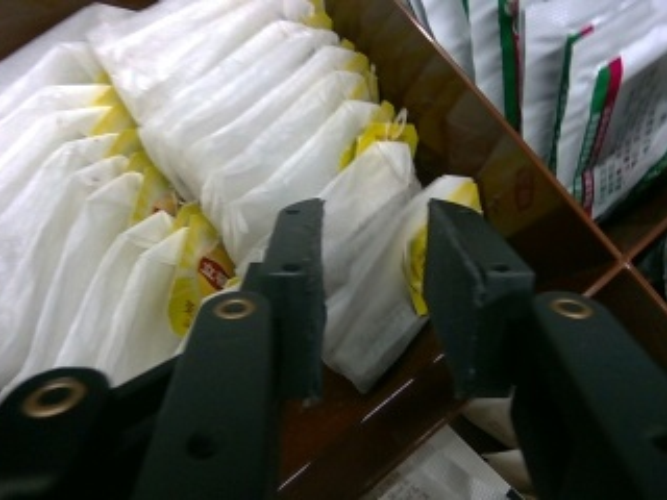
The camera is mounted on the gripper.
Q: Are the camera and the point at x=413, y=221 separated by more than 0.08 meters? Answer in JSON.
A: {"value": true}
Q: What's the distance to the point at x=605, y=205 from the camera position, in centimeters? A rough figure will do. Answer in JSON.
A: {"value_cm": 12}
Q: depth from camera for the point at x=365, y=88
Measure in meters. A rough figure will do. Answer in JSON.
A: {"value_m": 0.12}
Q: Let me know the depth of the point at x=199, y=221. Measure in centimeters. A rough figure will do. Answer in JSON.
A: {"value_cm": 11}
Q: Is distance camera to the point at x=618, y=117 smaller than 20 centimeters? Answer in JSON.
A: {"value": true}
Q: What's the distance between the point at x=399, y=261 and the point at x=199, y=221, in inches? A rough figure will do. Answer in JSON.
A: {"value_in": 2}
